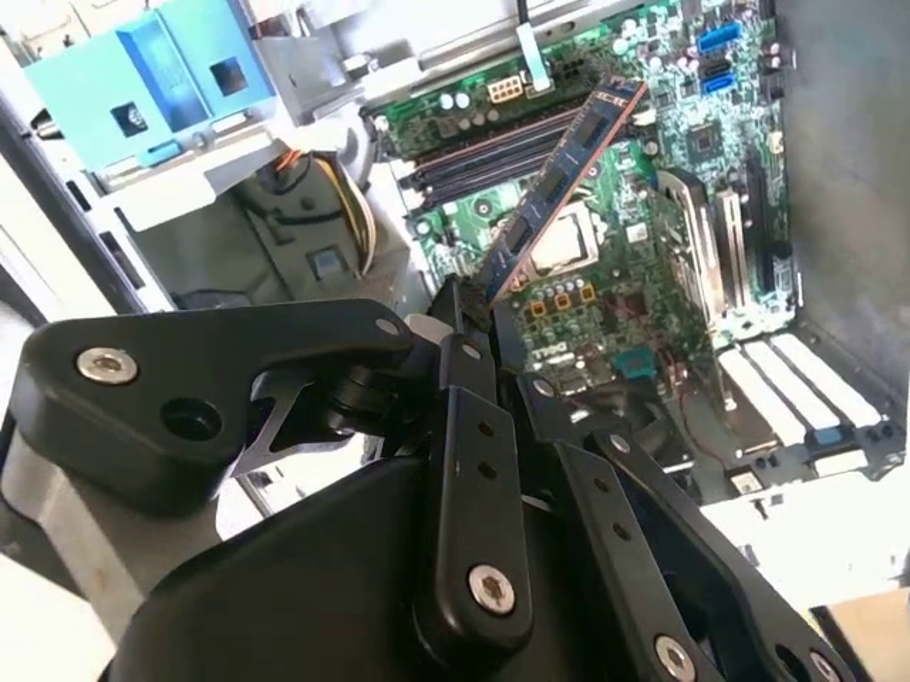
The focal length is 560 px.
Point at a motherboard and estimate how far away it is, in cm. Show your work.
Location: (661, 266)
Opposite edges: (561, 40), (692, 369)
Apparent span = sqrt((692 - 561)^2 + (369 - 40)^2) = 354 px
True span ≈ 24.4 cm
Distance = focal length * true span / apparent span = 560 * 24.4 / 354 = 38.6 cm
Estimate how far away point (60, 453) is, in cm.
6.4
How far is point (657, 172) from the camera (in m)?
0.347
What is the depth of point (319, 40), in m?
0.296
